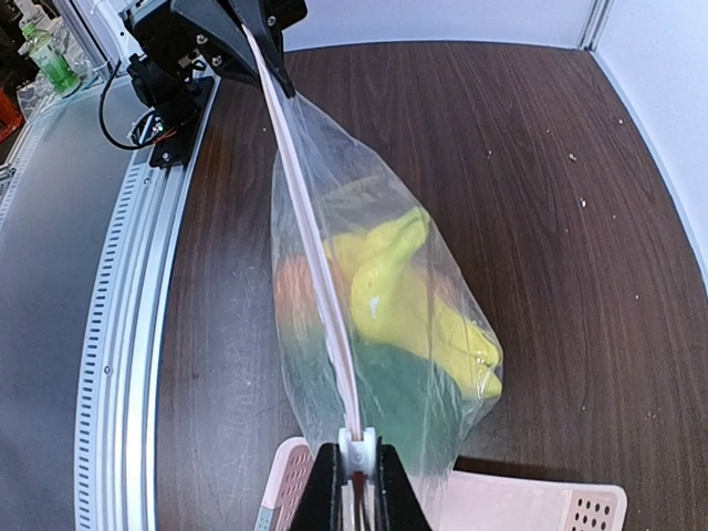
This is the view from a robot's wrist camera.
> Tell me the distance from the viewpoint to point (x=251, y=126). Roughly is fine. Use a full sentence.
In this image, the depth of point (x=251, y=126) is roughly 513 millimeters.
> Range to point (x=680, y=282)? Roughly is fine. Use a full sentence.
Relative to the camera, point (x=680, y=282) sits at a depth of 367 millimeters.
> Which is closer to the camera if you compare point (x=68, y=183) and point (x=555, y=211)? Use a full sentence.
Between point (x=68, y=183) and point (x=555, y=211), the one that comes first in depth is point (x=555, y=211).
